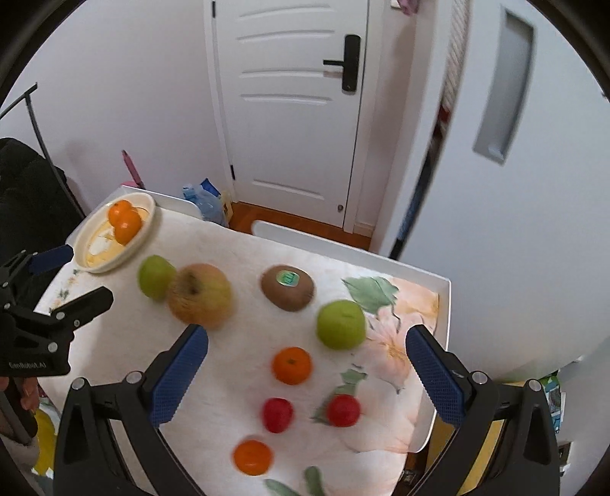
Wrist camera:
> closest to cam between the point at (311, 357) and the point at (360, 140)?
The point at (311, 357) is closest.
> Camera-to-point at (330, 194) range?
About 1264mm.
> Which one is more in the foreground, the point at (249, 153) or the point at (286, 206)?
The nearer one is the point at (249, 153).
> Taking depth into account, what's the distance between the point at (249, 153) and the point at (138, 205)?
Around 1009mm, point to point.
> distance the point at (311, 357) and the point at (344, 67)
1021mm or so.
